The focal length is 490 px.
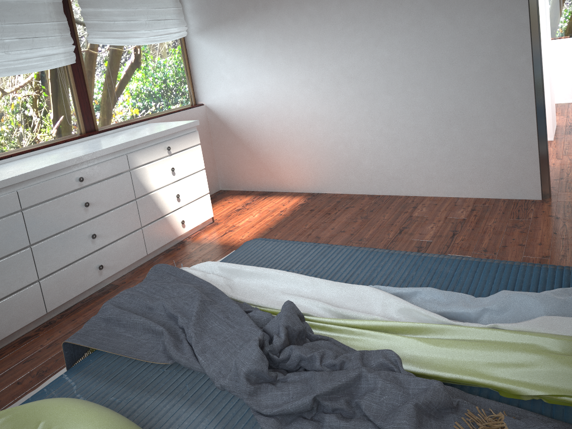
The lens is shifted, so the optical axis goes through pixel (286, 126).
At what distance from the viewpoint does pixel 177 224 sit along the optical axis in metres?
3.73

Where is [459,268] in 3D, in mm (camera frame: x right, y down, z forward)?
(752, 620, 2114)

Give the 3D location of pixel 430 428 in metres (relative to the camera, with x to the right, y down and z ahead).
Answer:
(0.35, 0.73, 1.18)

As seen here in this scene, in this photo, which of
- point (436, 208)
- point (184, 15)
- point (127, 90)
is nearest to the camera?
point (436, 208)

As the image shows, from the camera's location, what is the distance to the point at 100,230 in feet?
10.3

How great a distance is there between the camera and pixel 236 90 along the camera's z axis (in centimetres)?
472

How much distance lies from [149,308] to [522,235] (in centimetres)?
228

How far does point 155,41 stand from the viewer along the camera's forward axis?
447 cm

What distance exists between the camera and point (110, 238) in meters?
3.21

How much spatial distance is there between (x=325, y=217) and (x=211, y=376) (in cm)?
246

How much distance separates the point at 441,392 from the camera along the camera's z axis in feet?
4.09

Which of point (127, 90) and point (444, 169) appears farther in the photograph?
point (127, 90)

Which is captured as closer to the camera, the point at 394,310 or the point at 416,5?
the point at 394,310

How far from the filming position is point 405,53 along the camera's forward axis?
3.81m

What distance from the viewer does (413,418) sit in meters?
1.17

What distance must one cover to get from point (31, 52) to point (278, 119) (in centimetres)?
210

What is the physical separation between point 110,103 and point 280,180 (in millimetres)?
1696

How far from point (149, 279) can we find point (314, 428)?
120cm

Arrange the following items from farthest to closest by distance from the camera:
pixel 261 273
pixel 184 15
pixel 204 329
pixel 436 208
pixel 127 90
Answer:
pixel 184 15, pixel 127 90, pixel 436 208, pixel 261 273, pixel 204 329

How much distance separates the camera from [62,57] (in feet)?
12.0

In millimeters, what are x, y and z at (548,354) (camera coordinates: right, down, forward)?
(739, 644, 1371)

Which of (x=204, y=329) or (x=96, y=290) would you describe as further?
(x=96, y=290)

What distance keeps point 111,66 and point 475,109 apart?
2.97m
